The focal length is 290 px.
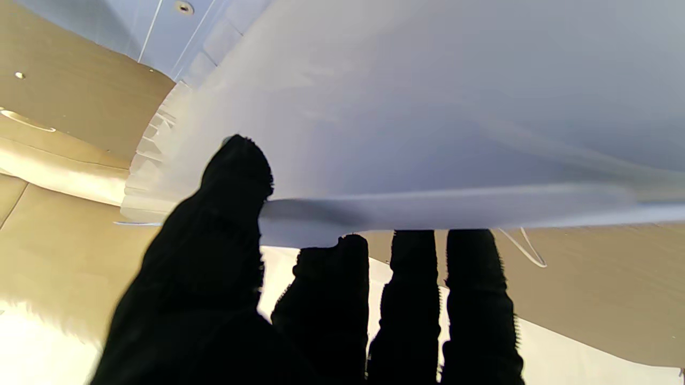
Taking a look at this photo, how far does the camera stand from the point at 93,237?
0.492 m

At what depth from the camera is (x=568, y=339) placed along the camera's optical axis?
45.5cm

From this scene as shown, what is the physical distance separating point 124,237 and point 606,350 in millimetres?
786

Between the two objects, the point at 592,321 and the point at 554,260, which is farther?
the point at 592,321

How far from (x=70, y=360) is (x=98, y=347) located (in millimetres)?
37

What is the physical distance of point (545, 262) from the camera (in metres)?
0.300

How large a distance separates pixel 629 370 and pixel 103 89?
0.838 meters

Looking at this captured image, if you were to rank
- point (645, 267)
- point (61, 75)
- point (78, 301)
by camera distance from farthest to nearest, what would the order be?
point (78, 301) → point (61, 75) → point (645, 267)

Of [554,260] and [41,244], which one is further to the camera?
[41,244]

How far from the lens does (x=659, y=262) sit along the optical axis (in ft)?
0.772

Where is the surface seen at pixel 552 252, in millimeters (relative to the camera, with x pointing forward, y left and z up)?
(278, -212, -52)

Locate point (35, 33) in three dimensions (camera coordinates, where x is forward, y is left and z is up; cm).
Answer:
(30.9, 32.1, 17.9)

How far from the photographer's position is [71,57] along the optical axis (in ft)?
1.054

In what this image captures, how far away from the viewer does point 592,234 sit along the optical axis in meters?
0.236

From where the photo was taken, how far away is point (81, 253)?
477mm

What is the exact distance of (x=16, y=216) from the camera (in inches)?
21.25

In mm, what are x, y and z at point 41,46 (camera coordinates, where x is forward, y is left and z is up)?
(326, 331, 173)

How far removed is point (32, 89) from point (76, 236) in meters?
0.242

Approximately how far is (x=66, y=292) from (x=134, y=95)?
0.331 m

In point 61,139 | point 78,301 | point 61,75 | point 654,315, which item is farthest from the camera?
point 61,139

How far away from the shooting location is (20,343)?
1.316 ft

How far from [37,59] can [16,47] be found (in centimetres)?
2.7

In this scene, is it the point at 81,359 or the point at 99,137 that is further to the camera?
the point at 99,137
